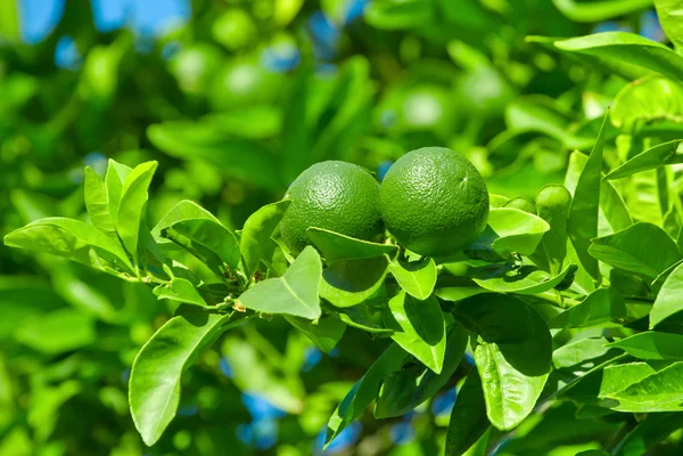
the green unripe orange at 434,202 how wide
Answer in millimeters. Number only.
56
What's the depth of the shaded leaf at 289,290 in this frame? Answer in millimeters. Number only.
650
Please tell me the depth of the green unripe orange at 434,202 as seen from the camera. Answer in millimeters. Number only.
697
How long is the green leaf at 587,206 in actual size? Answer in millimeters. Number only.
88
